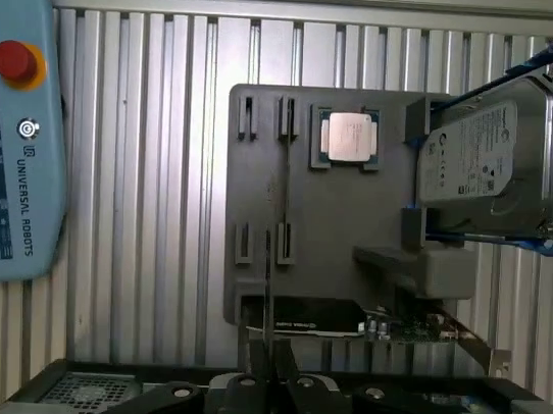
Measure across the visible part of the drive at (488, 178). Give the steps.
Real size ≈ 9.7 cm
Edge pixels: (484, 93), (491, 235)
Apparent size = √((491 − 484)² + (235 − 93)²) = 142 px
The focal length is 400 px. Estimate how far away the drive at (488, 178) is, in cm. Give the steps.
Distance from the camera = focal length × real size / apparent size = 400 × 9.7 / 142 = 27.3 cm
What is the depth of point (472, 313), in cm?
38.0
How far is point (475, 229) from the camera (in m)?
0.279
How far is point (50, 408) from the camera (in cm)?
23.3
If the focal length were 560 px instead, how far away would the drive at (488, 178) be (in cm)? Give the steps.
Distance from the camera = focal length × real size / apparent size = 560 × 9.7 / 142 = 38.3 cm
